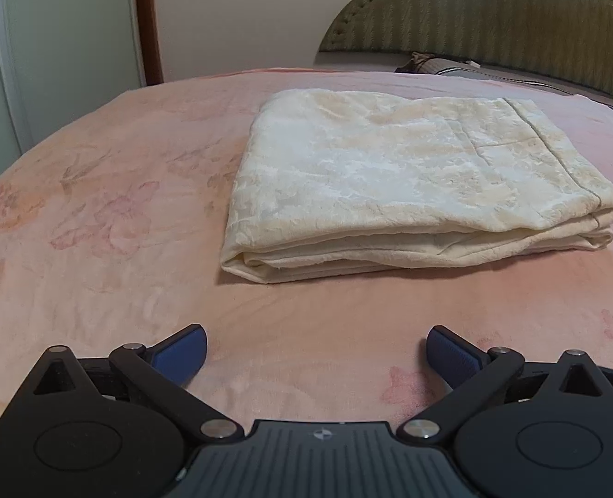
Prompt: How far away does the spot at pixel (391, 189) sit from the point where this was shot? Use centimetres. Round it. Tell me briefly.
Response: Depth: 19 cm.

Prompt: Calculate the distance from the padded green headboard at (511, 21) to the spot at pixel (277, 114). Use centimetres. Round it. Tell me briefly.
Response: Best guess: 155 cm.

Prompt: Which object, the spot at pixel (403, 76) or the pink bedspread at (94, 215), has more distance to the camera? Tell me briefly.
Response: The spot at pixel (403, 76).

